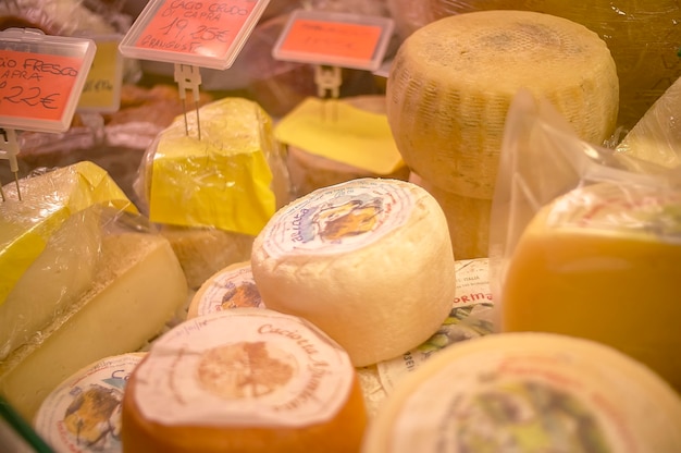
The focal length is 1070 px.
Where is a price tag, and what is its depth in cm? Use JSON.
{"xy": [334, 39], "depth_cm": 95.3}
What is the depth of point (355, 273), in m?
0.654
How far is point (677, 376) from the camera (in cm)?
60.1
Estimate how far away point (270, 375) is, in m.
0.598
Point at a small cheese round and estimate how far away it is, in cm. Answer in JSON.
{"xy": [484, 85], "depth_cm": 75.9}
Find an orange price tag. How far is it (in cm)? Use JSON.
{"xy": [332, 39], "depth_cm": 95.3}
